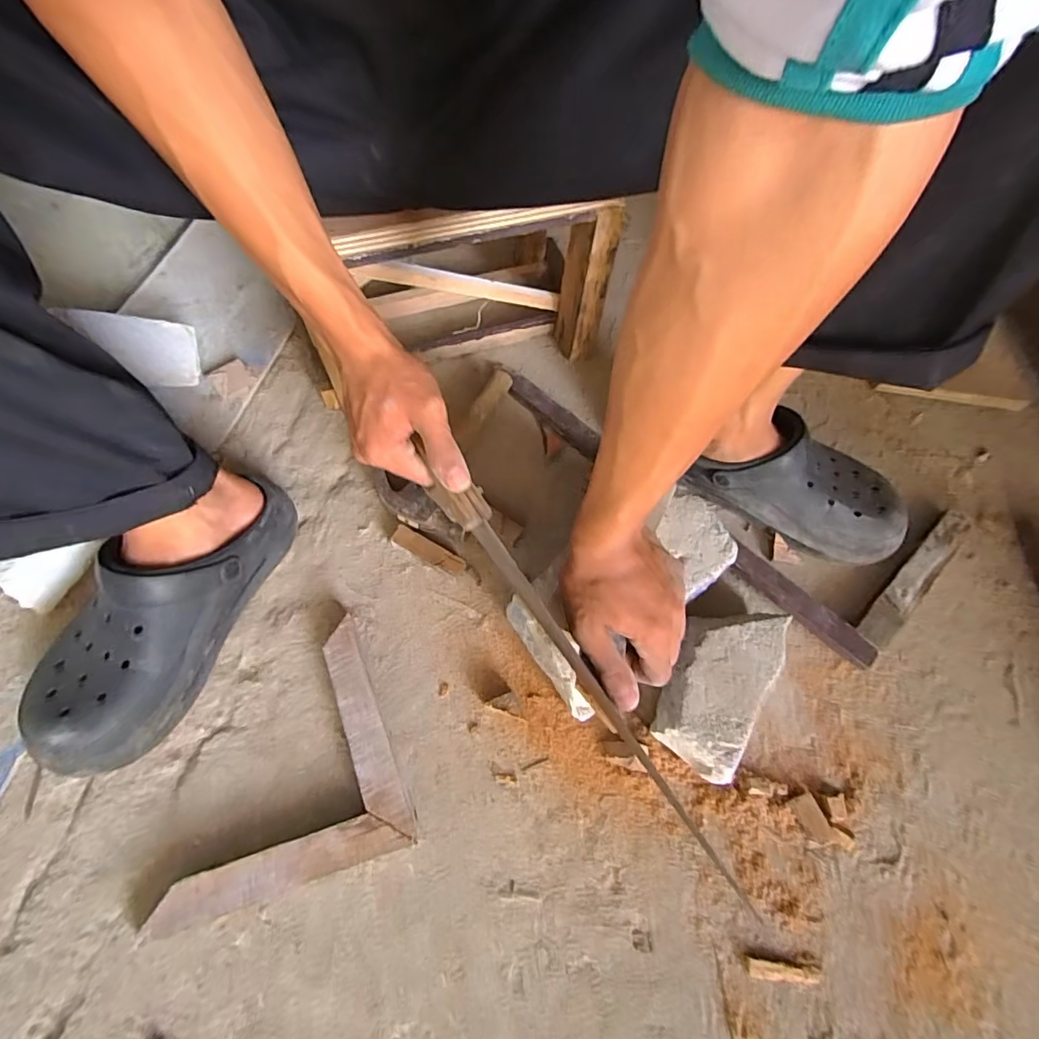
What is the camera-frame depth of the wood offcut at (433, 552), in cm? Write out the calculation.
Edge pixels: (393, 530), (464, 572)
Physical size parallel to the image plane: about 8.3 cm
Size in the image = sqrt((464 - 393)^2 + (572 - 530)^2) = 82 px
Focal length: about 510 px
Depth = focal length * physical size / size in the image = 510 * 8.3 / 82 = 51.6 cm
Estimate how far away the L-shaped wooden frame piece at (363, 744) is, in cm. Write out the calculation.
Edge pixels: (351, 615), (145, 937)
Physical size parallel to the image plane: about 31.3 cm
Size in the image = sqrt((351 - 145)^2 + (937 - 615)^2) = 382 px
Depth = focal length * physical size / size in the image = 510 * 31.3 / 382 = 41.8 cm
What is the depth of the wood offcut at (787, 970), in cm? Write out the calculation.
Edge pixels: (746, 967), (821, 978)
Physical size parallel to the image plane: about 5.5 cm
Size in the image = sqrt((821 - 746)^2 + (978 - 967)^2) = 76 px
Depth = focal length * physical size / size in the image = 510 * 5.5 / 76 = 36.9 cm
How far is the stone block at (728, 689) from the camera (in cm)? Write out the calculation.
Edge pixels: (774, 613), (708, 783)
Physical size parallel to the image plane: about 15.8 cm
Size in the image = sqrt((774 - 708)^2 + (783 - 613)^2) = 182 px
Depth = focal length * physical size / size in the image = 510 * 15.8 / 182 = 44.3 cm
